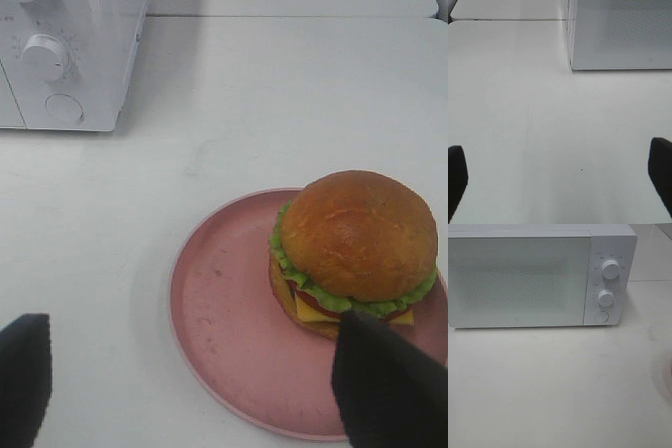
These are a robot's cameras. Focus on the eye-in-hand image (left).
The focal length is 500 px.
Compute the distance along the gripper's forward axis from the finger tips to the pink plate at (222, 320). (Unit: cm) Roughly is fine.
24 centimetres

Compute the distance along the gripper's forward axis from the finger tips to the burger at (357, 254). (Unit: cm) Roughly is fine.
19 centimetres

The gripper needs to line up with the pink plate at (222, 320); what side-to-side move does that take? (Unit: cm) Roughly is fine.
right by 3 centimetres

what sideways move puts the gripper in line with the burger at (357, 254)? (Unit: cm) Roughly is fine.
right by 11 centimetres

